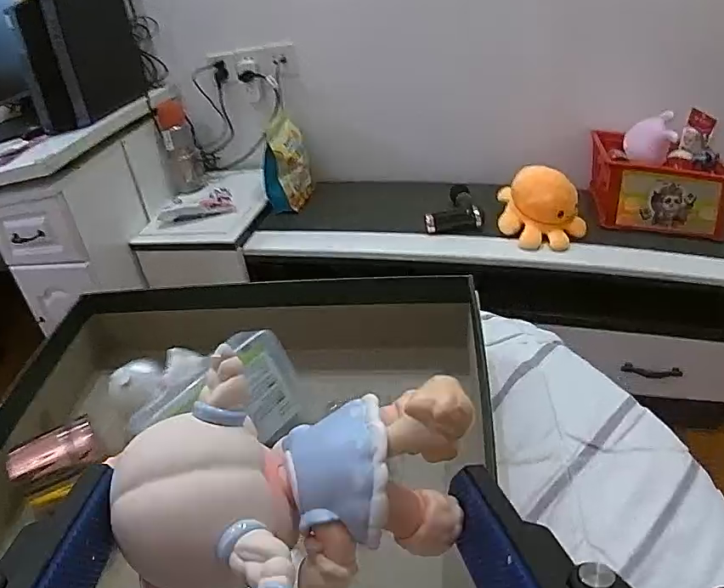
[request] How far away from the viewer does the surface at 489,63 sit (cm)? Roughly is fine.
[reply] 113 centimeters
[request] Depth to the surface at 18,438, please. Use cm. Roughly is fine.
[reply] 26 centimeters
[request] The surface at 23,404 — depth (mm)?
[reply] 273 millimeters
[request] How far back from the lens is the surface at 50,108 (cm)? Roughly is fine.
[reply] 104 centimeters
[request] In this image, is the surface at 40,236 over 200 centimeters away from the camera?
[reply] nope
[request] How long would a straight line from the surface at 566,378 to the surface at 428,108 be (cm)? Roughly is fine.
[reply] 105 centimeters
